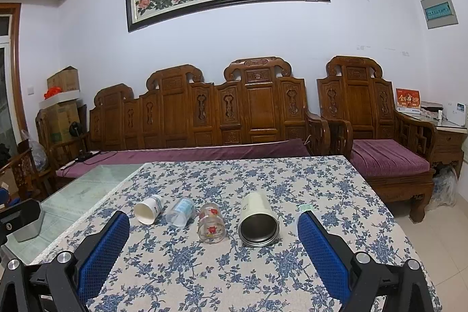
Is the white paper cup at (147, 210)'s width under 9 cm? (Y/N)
Y.
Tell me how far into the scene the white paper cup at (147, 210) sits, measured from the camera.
55.4 cm.
